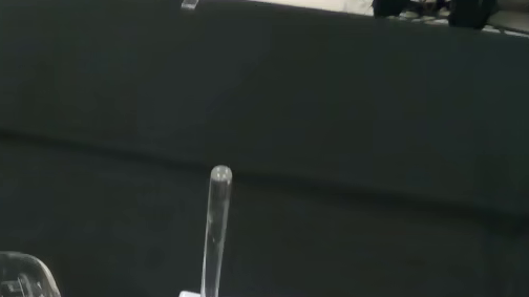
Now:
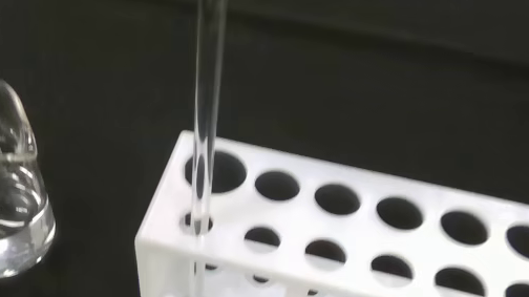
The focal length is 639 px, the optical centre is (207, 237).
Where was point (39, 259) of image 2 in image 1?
out of view
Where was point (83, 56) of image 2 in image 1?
[87, 209]
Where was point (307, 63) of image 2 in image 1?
[276, 209]
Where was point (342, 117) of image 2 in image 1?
[309, 256]
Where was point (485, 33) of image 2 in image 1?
[423, 177]
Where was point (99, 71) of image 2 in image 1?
[101, 223]
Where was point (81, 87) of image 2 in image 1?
[87, 238]
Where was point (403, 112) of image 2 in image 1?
[359, 250]
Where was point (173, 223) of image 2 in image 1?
out of view
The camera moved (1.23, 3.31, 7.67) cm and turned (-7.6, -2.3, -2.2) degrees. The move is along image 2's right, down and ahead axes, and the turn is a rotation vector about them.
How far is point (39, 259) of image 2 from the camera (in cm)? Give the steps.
Match in image 1: out of view, so can't triangulate
Estimated depth ≈ 37.4 cm
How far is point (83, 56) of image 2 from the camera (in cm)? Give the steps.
Match in image 1: (87, 209)
Lens distortion: small
Corrected for the turn = (87, 209) rotated by (7.6, 2.3, 2.2) degrees = (115, 119)
Disparity in y = 119 - 56 = 63 px
Pixels from centre = 119 - 237 = -118 px
Depth = (focal length × move down - pixels from centre × move ahead) / disparity = (639 × 3.31 - (-118) × 7.67) / 63 = (2115.09 - (-905.06)) / 63 = 3020.15 / 63 = 47.9 cm
